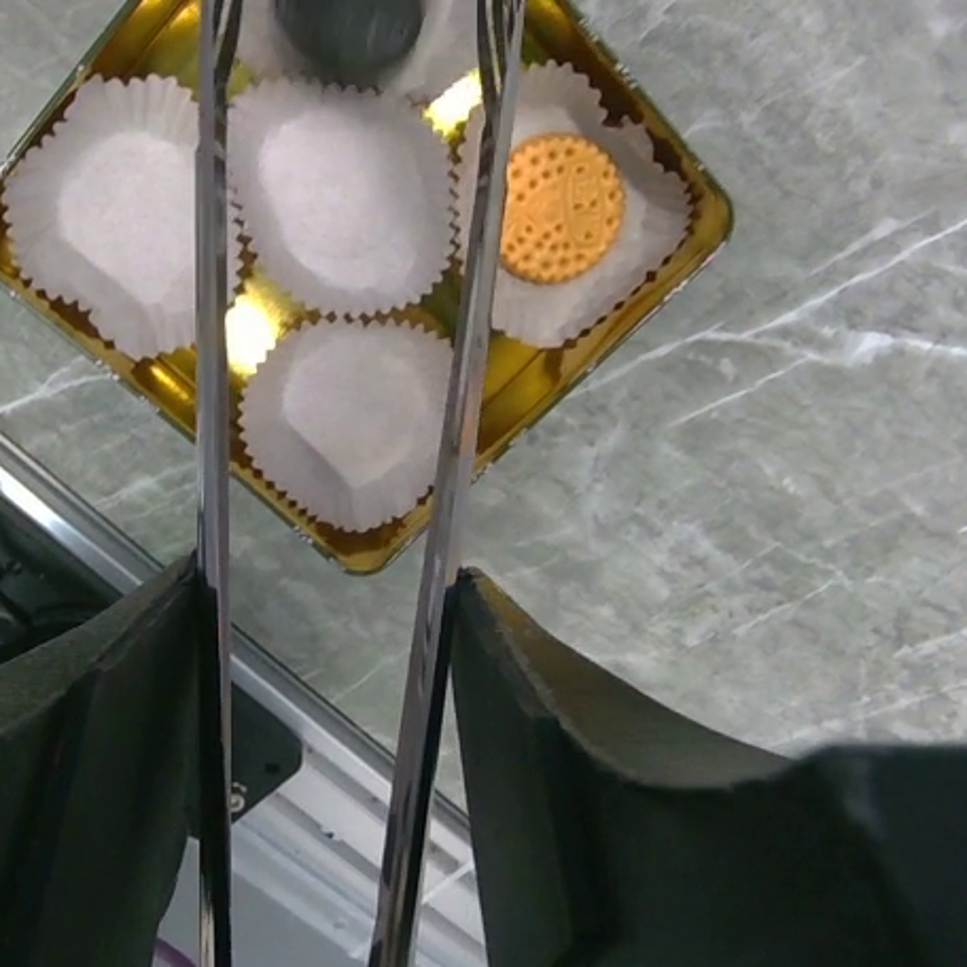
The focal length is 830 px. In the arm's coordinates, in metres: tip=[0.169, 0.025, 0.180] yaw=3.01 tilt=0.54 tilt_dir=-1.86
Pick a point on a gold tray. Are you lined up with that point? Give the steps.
Gold tray: at (151, 34)
Spot straight below the gripper: (311, 376)
Gap right in the picture ≈ -0.046 m
Gap up in the picture ≈ 0.109 m
Picture right, in the arm's axes = (cos(yaw), sin(yaw)) = (cos(3.01), sin(3.01)) = (-0.991, 0.131)
Picture up, in the arm's axes = (-sin(yaw), cos(yaw)) = (-0.131, -0.991)
Move = gap right · picture right + gap up · picture up = -0.046 · (-0.991, 0.131) + 0.109 · (-0.131, -0.991) = (0.031, -0.114) m
New position = tip + move = (0.169, 0.025) + (0.031, -0.114) = (0.200, -0.089) m
Length of the move = √(0.031² + (-0.114)²) = 0.118 m
Lined up (within 0.02 m)? 0.118 ≥ 0.02, so no
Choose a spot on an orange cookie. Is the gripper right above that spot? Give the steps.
Orange cookie: at (567, 198)
Spot straight below the gripper: (311, 376)
Gap right in the picture ≈ 0.086 m
Gap up in the picture ≈ 0.063 m
Picture right, in the arm's axes = (cos(yaw), sin(yaw)) = (cos(3.01), sin(3.01)) = (-0.991, 0.131)
Picture up, in the arm's axes = (-sin(yaw), cos(yaw)) = (-0.131, -0.991)
Move = gap right · picture right + gap up · picture up = 0.086 · (-0.991, 0.131) + 0.063 · (-0.131, -0.991) = (-0.093, -0.051) m
New position = tip + move = (0.169, 0.025) + (-0.093, -0.051) = (0.076, -0.026) m
Length of the move = √((-0.093)² + (-0.051)²) = 0.106 m
Lined up (within 0.02 m)? 0.106 ≥ 0.02, so no
